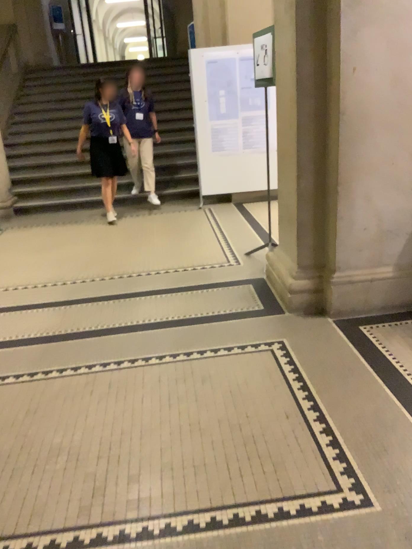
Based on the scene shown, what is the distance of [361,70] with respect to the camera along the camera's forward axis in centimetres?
262

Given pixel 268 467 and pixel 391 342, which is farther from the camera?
pixel 391 342

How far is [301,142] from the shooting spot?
2957 mm

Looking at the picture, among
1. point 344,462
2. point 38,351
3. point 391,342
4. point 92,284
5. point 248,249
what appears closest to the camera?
point 344,462

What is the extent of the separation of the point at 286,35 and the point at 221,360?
6.68ft

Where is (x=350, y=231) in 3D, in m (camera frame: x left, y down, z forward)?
(-0.89, -0.26, 2.94)

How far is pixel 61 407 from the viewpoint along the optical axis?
2.39 metres

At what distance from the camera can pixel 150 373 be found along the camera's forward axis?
103 inches

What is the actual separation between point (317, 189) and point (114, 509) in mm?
2143

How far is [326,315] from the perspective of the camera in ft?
10.3

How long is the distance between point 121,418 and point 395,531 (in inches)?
48.6

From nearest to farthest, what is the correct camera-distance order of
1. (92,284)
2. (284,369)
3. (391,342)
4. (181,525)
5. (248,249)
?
(181,525) < (284,369) < (391,342) < (92,284) < (248,249)

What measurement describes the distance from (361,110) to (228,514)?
2.17m

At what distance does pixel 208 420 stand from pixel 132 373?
0.61 metres

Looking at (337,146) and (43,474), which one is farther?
(337,146)

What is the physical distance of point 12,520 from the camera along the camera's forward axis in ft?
5.80

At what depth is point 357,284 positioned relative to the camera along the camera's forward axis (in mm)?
3054

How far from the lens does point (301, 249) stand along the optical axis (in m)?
3.17

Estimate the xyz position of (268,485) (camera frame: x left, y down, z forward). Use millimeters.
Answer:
(-235, 795, 1816)

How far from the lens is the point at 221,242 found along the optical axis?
478 cm

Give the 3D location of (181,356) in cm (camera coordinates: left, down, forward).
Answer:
(14, 48, 280)

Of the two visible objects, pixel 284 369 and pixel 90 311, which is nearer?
pixel 284 369

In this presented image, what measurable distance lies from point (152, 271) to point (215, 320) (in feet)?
3.72
